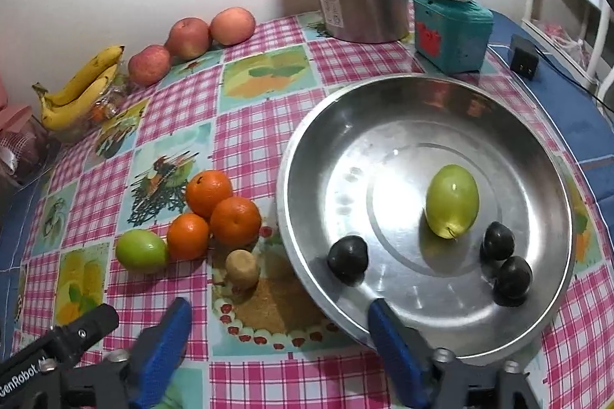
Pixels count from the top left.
<question>Which of the two gets the smaller horizontal pixel coordinate, the small dark fruit at (348, 256) or the yellow-green fruit at (452, 203)?</question>
<answer>the small dark fruit</answer>
<question>Which side of the yellow-green fruit at (452, 203), left or right from the camera's view, is farther from the small dark fruit at (348, 256) for a hand to reach in?</question>
<answer>right</answer>
